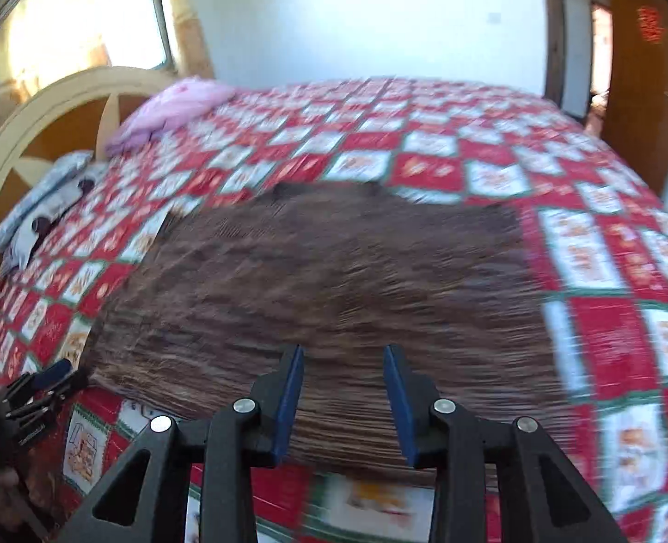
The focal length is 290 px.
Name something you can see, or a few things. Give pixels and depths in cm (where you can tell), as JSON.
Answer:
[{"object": "bedspread", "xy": [616, 246]}, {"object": "garment", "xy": [339, 274], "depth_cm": 23.0}]

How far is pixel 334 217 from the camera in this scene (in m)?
0.284

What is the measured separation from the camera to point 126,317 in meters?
0.241

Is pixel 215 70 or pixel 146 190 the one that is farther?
pixel 215 70

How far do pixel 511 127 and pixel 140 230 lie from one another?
741 mm

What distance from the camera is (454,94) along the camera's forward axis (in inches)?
28.65

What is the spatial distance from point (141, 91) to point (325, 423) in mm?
1751

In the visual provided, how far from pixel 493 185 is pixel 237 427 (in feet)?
1.219

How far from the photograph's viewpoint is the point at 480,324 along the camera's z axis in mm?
177

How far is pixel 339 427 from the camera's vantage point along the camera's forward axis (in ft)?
0.488

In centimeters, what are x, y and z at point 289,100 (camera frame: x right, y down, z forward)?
(-15.5, -58.6, 84.3)

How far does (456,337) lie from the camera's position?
175mm

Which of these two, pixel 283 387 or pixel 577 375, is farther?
pixel 577 375

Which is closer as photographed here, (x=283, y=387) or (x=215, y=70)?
(x=283, y=387)

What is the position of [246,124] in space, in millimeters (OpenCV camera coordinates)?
(-250, -416, 701)

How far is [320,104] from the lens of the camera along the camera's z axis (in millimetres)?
715

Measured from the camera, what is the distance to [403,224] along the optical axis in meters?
0.259

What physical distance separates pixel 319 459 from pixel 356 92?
97.7 centimetres
